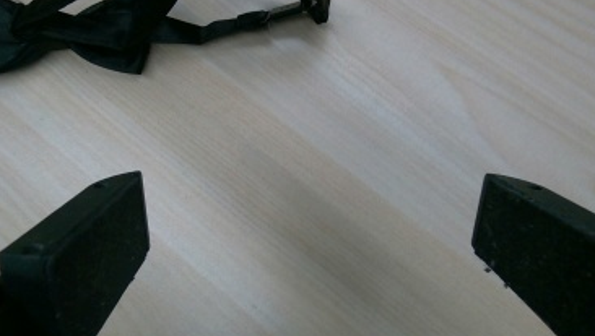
**what depth is the spot at (173, 273) at**
16.6 cm

**What's the camera depth reading for the spot at (288, 322)?**
16.2 cm

**So how far away from us is the spot at (267, 304) in this picture?**
16.3 cm

**Report the depth value at the spot at (496, 109).**
17.2 cm

